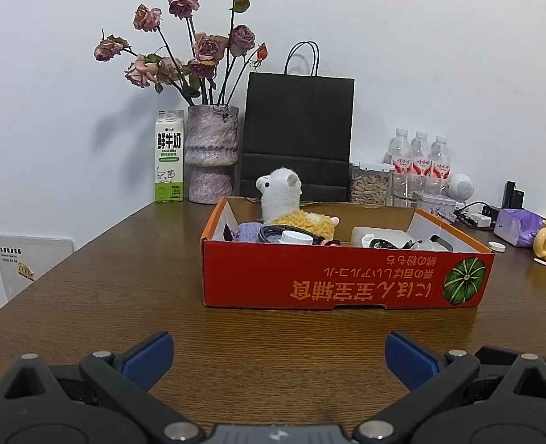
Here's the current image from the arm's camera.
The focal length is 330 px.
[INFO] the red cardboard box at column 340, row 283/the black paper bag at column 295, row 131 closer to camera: The red cardboard box.
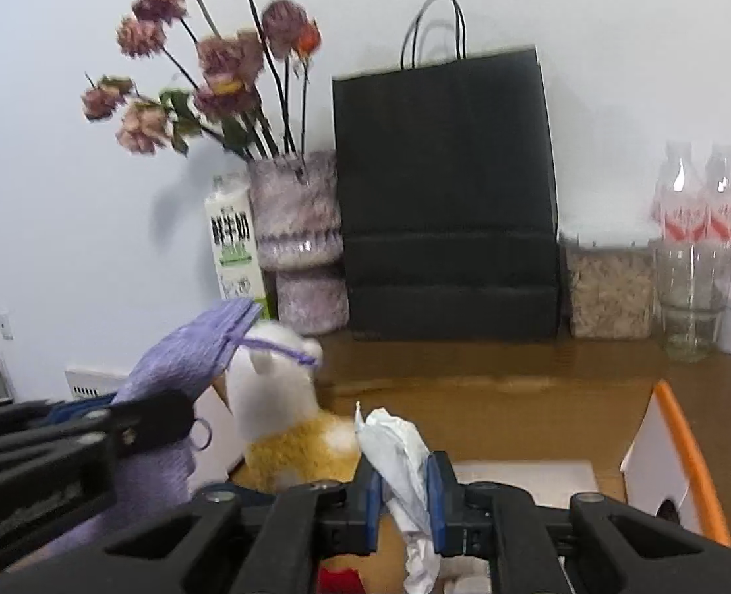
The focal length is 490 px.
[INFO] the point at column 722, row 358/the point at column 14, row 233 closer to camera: The point at column 722, row 358.
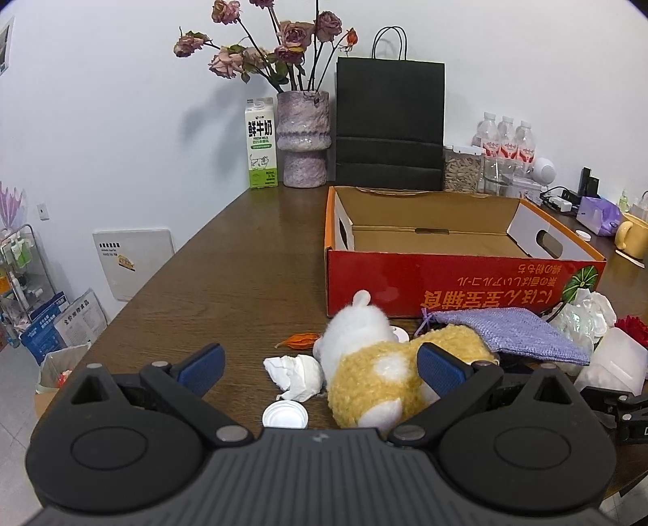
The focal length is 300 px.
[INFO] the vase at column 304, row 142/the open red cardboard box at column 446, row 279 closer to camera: The open red cardboard box.
